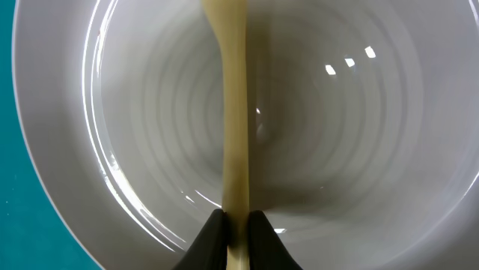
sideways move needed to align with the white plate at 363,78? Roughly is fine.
2 inches right
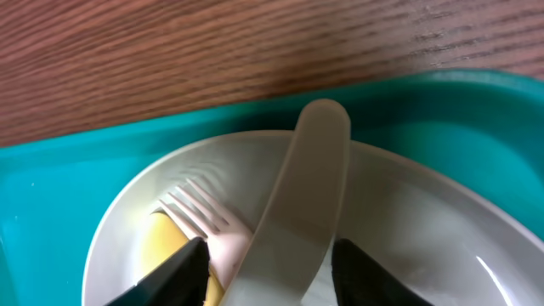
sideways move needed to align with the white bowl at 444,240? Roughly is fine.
2 inches right
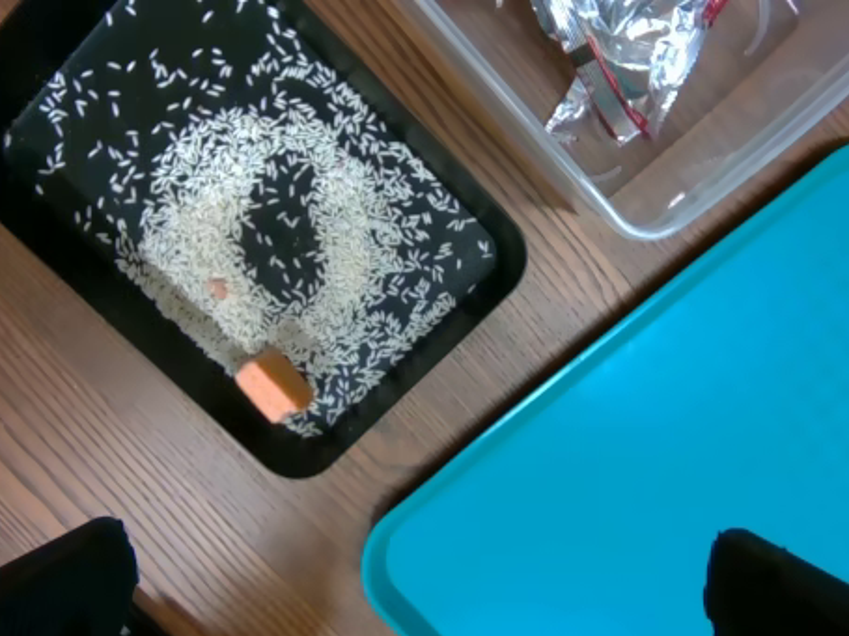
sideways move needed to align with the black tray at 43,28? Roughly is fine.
8 inches left
